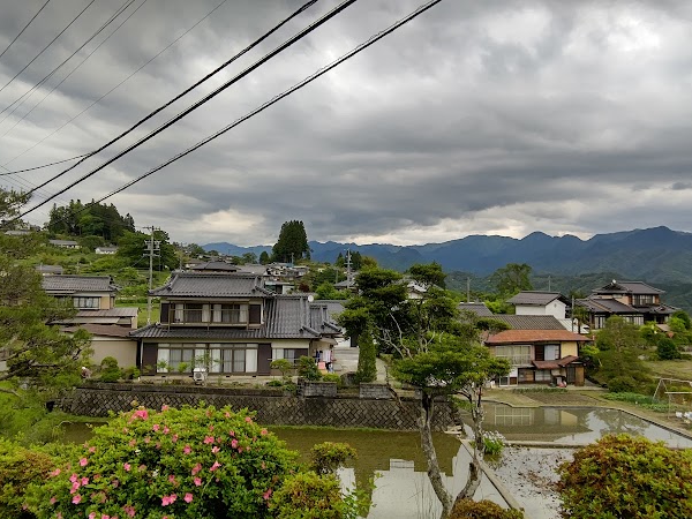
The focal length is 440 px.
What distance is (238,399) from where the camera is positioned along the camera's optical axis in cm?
1859

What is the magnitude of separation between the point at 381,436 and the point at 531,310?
2374 centimetres

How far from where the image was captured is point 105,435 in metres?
5.67

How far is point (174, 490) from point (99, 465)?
972mm

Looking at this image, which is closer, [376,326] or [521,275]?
[376,326]

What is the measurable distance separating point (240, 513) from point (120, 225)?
81.8 meters

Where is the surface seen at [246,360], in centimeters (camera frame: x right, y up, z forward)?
(-522, -532, 2346)

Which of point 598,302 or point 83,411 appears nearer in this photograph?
point 83,411

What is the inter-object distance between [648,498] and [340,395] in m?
14.6

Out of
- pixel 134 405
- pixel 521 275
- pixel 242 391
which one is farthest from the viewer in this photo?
pixel 521 275

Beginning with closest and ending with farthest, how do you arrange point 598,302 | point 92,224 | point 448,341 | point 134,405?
point 134,405, point 448,341, point 598,302, point 92,224

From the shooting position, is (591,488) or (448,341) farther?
(448,341)

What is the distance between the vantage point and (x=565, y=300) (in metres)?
37.3

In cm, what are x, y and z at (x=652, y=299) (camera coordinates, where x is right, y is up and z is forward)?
(3294, -430, 4667)

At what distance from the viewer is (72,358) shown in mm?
10981

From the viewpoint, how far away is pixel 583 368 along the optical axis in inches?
1048

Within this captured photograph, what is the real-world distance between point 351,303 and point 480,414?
366 centimetres

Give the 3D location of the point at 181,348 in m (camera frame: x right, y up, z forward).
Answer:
(-8.48, -4.64, 23.18)

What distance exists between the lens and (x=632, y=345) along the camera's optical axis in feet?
81.0

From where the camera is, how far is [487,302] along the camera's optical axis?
41.3 meters

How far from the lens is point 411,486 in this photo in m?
11.5

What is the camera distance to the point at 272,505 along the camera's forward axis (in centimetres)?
554

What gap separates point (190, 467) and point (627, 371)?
26.3m
